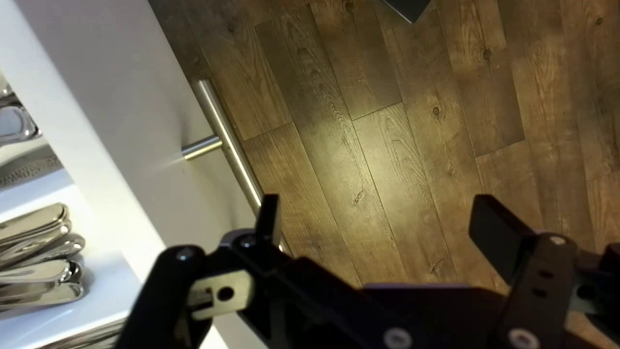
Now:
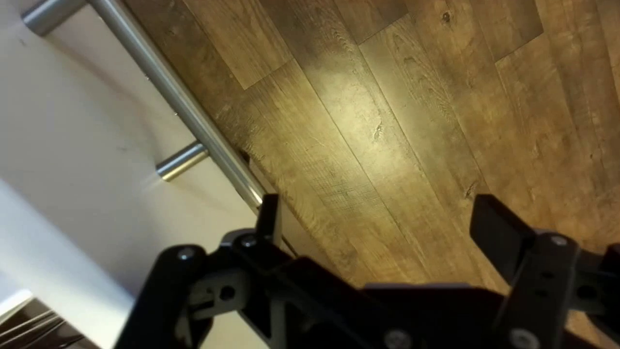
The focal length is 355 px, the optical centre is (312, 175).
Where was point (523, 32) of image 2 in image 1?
[506, 136]
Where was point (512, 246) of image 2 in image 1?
on the gripper
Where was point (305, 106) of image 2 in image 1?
[296, 164]
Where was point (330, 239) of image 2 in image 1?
hidden
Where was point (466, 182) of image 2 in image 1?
[433, 258]
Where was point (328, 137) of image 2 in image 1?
[312, 194]
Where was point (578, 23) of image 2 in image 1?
[559, 136]
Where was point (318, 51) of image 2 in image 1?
[316, 120]
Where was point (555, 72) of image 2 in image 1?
[531, 176]
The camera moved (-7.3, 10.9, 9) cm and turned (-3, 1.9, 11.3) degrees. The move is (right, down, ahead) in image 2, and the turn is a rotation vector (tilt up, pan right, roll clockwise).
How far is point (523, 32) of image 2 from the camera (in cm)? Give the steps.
In image 1: (506, 136)
Lens distortion: small
Without the rotation = (506, 136) rotated by (3, -1.9, -11.3) degrees = (480, 82)
Parallax in y = 82 - 32 = 50 px
Pixels from centre = 82 - 175 = -93 px
Depth = (focal length * move down - pixels from centre * move ahead) / parallax = (355 * 10.9 - (-93) * 9) / 50 = (3869.5 - (-837)) / 50 = 4706.5 / 50 = 94.1 cm
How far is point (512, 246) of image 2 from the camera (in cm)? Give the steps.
In image 1: it moves with the camera, so can't triangulate
Estimated depth ≈ 13.0 cm
